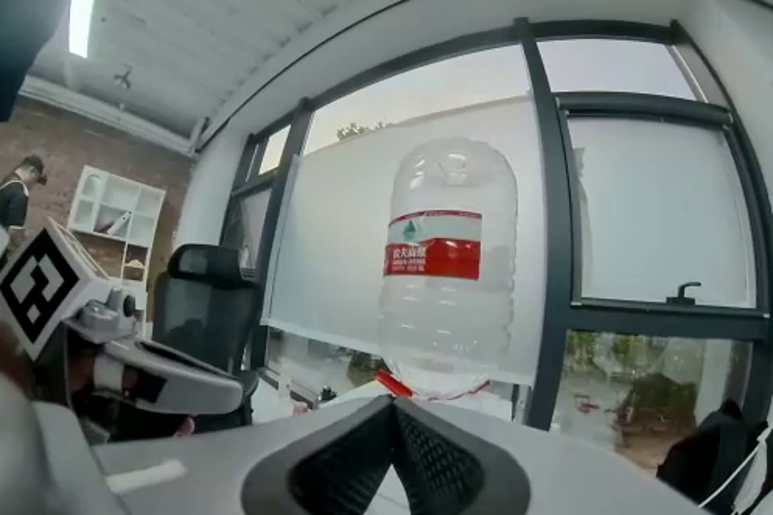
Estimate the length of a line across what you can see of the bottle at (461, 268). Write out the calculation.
True size: about 20.3 cm
Opposite edges: (384, 264), (513, 271)
Size in the image = sqrt((513 - 384)^2 + (271 - 264)^2) = 129 px
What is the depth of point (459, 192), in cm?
32.4
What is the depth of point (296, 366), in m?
1.374
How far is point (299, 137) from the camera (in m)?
1.549
